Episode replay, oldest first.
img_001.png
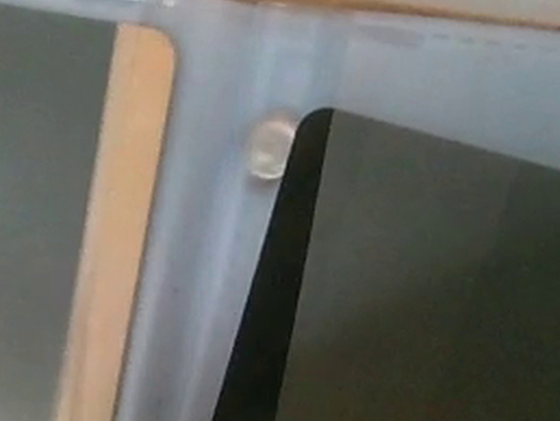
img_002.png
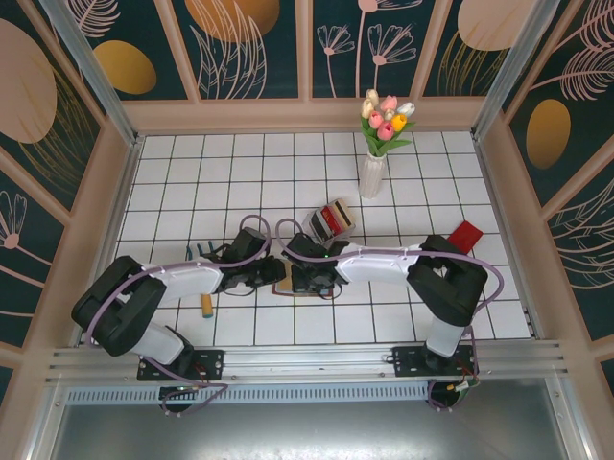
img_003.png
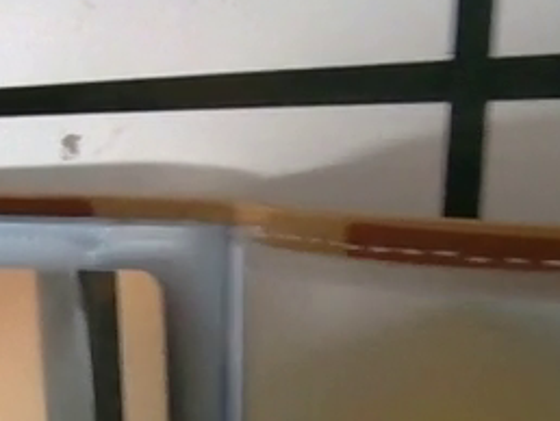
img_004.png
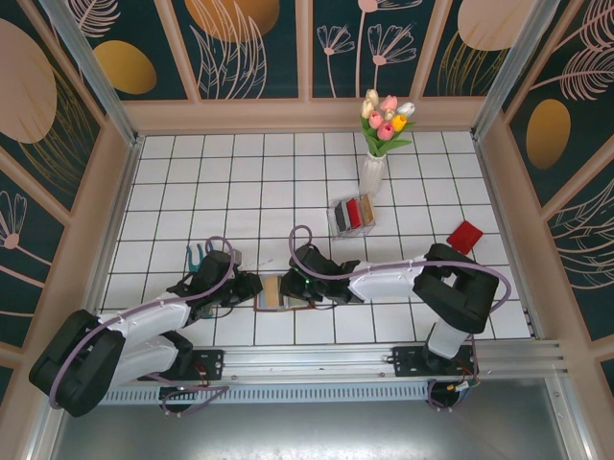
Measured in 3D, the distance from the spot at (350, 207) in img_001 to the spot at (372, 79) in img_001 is 1.3 centimetres.
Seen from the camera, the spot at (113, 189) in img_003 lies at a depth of 11.1 centimetres.
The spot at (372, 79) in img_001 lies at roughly 8.3 centimetres from the camera.
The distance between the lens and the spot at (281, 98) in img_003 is 9.8 centimetres.
